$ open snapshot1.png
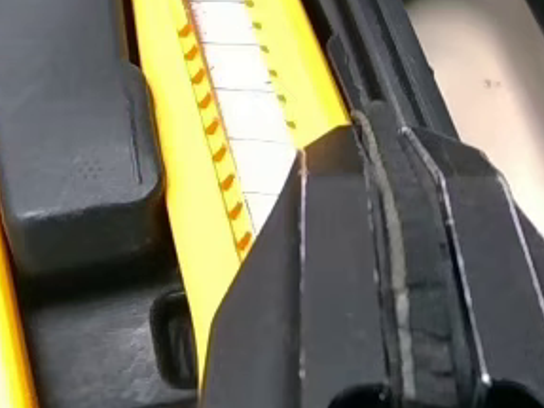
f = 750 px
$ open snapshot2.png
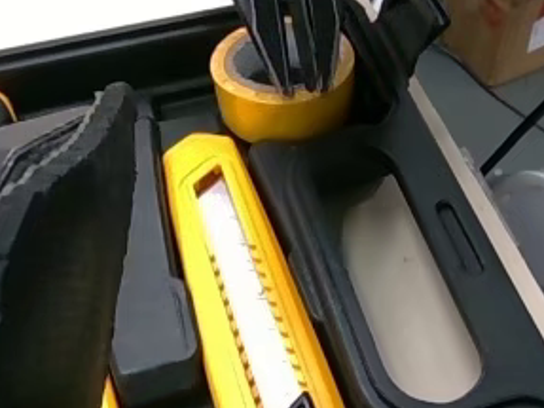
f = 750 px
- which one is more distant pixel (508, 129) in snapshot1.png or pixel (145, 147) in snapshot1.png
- Pixel (508, 129) in snapshot1.png
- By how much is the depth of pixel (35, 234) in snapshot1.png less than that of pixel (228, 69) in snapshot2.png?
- 0.133 meters
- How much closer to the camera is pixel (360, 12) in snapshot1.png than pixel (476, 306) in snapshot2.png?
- 0.078 meters
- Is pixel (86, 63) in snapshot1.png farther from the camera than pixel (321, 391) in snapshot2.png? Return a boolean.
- False
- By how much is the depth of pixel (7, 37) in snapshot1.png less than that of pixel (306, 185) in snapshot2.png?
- 0.104 meters
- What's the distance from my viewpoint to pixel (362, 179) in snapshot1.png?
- About 0.075 meters
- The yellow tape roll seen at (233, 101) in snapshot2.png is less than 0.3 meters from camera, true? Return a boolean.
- True
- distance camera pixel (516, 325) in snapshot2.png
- About 0.193 meters
